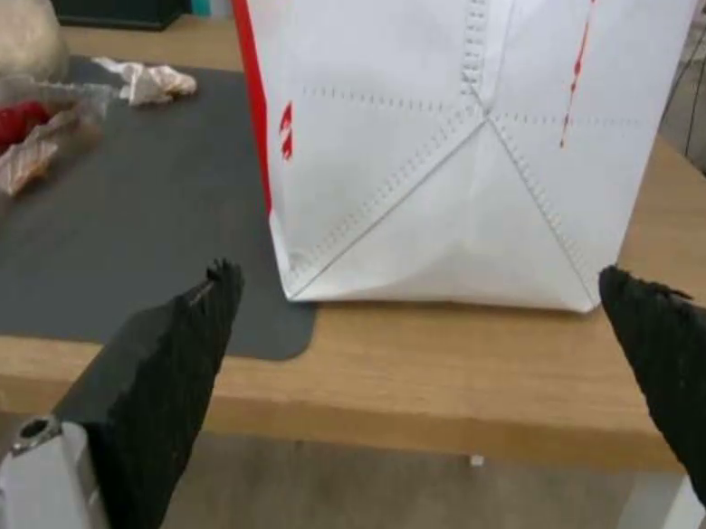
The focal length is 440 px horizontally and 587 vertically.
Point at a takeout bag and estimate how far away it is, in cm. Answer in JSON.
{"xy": [458, 106], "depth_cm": 22.2}
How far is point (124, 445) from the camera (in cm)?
7.7
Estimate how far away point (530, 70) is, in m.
0.216
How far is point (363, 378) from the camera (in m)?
0.247
